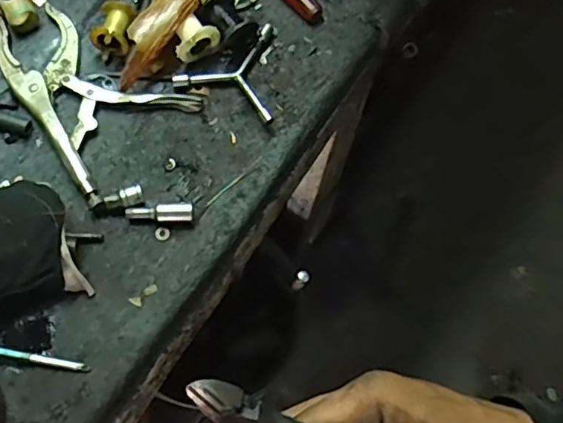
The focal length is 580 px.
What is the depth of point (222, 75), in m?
0.64
